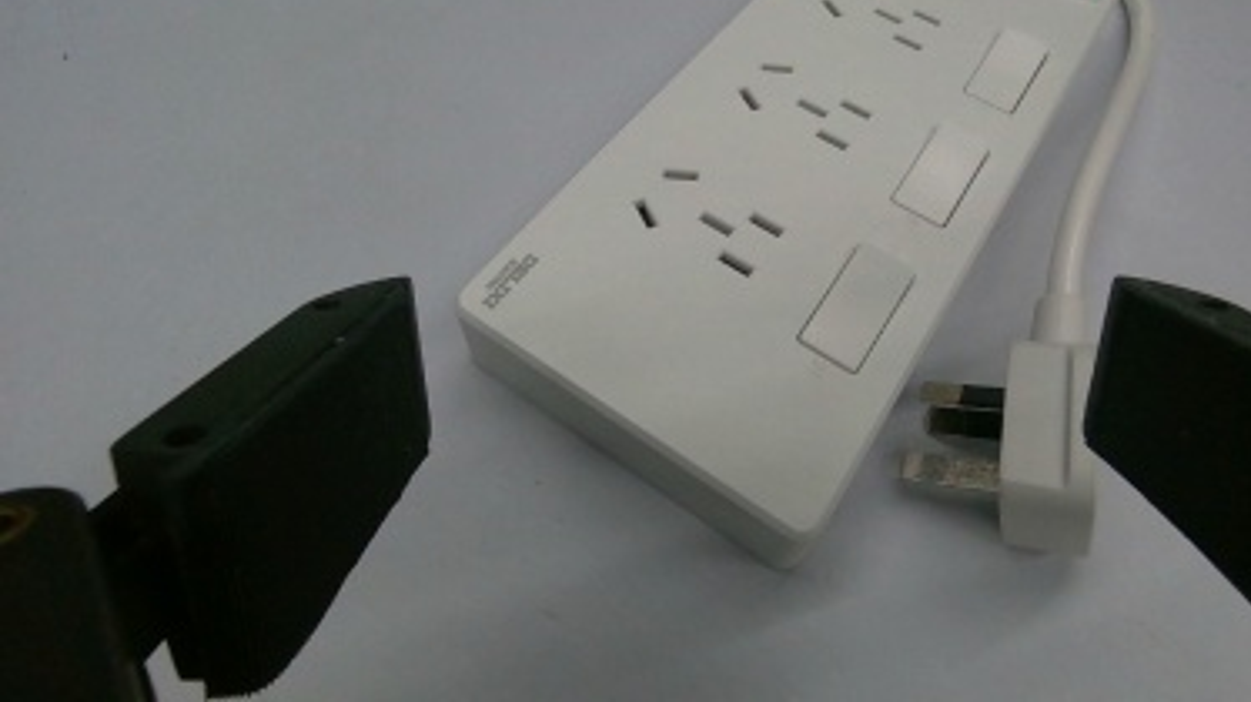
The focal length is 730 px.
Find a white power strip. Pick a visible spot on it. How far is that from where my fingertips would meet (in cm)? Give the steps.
Where the fingertips would meet: at (774, 314), depth ~ 11.2 cm
White power strip: at (707, 309), depth ~ 15.1 cm
Forward = object depth - fingertip depth = 15.1 - 11.2 = 3.9 cm
Right of the fingertips ~ -1.0 cm
Down from the fingertips ~ 0.0 cm
Straight-line distance = sqrt(forward**2 + right**2 + down**2) = sqrt(3.9**2 + (-1.0)**2 + 0.0**2) = 4.0 cm
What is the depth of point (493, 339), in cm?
14.7
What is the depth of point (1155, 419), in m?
0.09
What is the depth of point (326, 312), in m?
0.08
